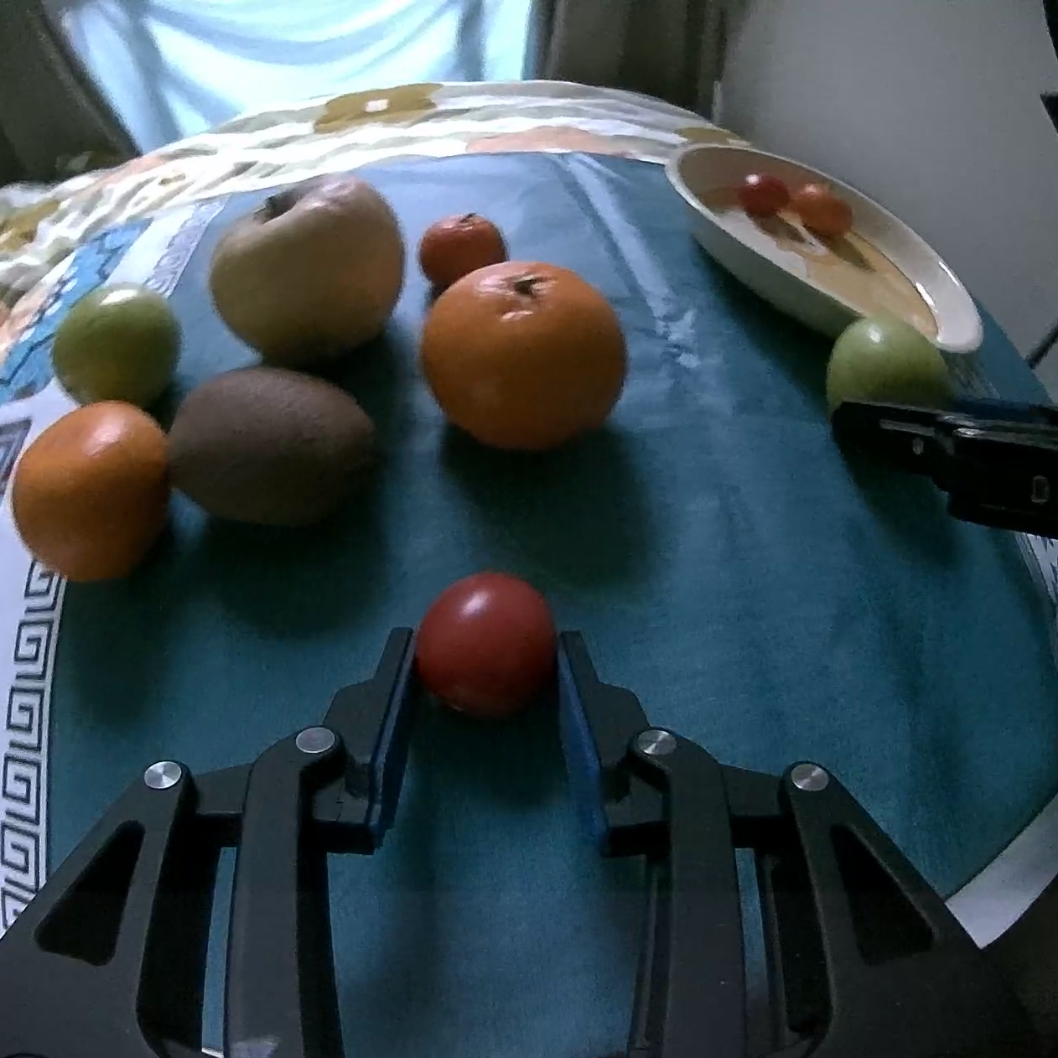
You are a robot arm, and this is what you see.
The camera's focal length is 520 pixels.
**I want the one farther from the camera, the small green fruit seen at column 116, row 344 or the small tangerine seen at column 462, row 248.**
the small tangerine

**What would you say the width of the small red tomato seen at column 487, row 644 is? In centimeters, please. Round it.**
3 centimeters

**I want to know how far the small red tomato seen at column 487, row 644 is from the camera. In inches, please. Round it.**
4 inches

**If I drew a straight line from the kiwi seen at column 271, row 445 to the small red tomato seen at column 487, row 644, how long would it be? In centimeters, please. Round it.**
7 centimeters

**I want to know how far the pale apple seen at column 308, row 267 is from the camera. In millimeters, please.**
137 millimeters

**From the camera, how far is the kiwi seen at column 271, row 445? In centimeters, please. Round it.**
12 centimeters

